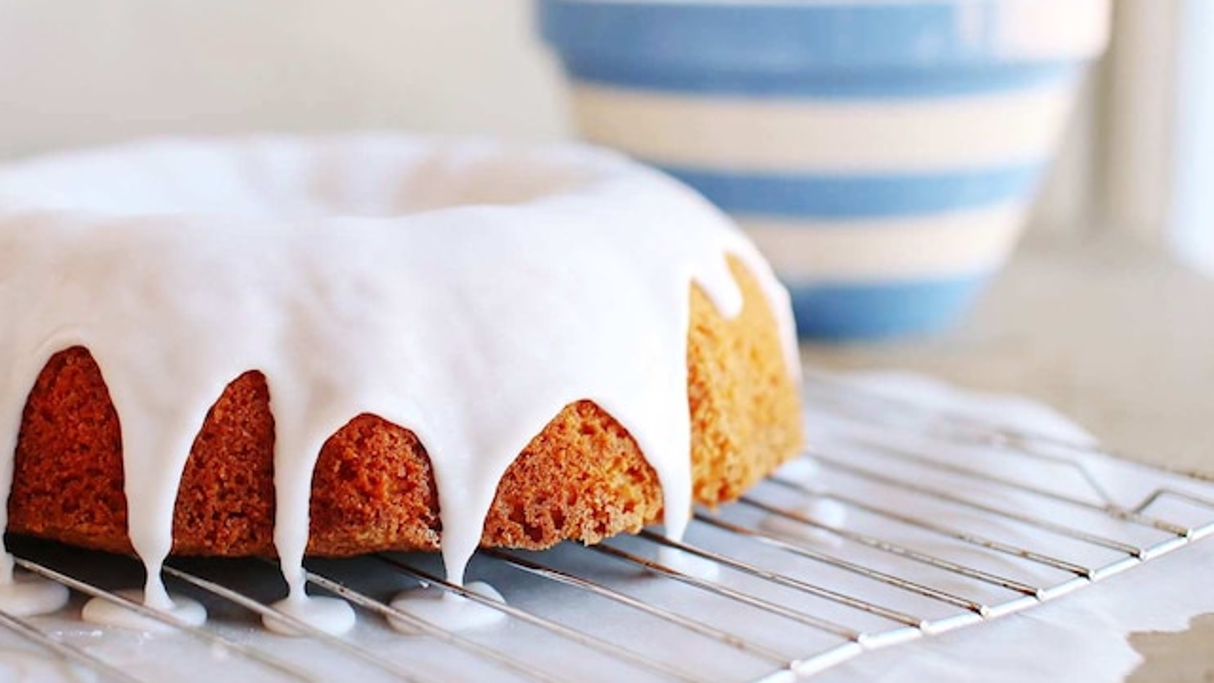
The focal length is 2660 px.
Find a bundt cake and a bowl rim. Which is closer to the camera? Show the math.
Bundt cake: pixel (302, 350), depth ~ 71.7 cm
Bowl rim: pixel (827, 12), depth ~ 93.2 cm
Compare the depths: 71.7 < 93.2
Closer to the camera: bundt cake
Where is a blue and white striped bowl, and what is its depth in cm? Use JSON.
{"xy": [837, 105], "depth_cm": 94.8}
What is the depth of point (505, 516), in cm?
72.0
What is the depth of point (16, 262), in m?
0.749
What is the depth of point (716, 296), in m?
0.778
